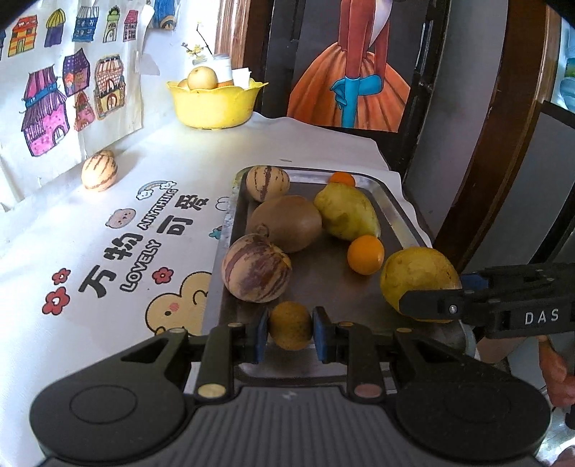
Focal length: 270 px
Operator: ok so the surface at [465, 292] and the surface at [403, 140], which one is further away from the camera in this shot
Robot: the surface at [403, 140]
Operator: Along the viewing direction, how far away is the surface at [450, 110]?
Robot: 1067 millimetres
Operator: From this vantage point, how far off is the surface at [187, 108]?
Robot: 434 millimetres
Operator: What's the camera's distance to the surface at [265, 75]?
Robot: 714 millimetres
